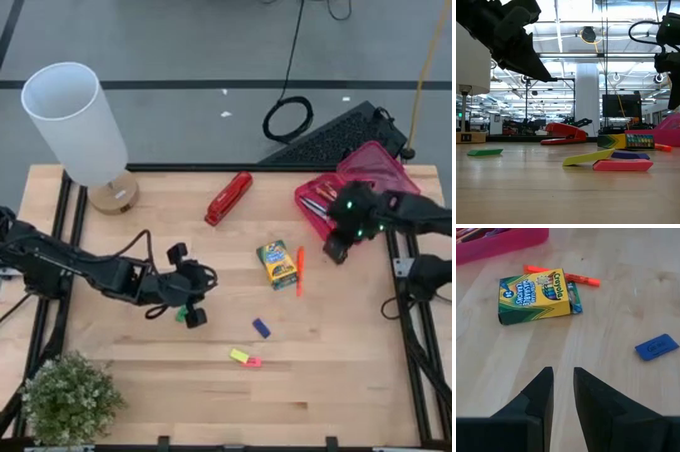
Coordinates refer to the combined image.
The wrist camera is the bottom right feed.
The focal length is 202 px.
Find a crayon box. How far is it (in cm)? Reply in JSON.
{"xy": [538, 293], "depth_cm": 28.0}
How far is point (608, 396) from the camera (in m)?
0.072
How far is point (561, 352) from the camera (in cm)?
25.5
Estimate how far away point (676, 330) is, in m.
0.251
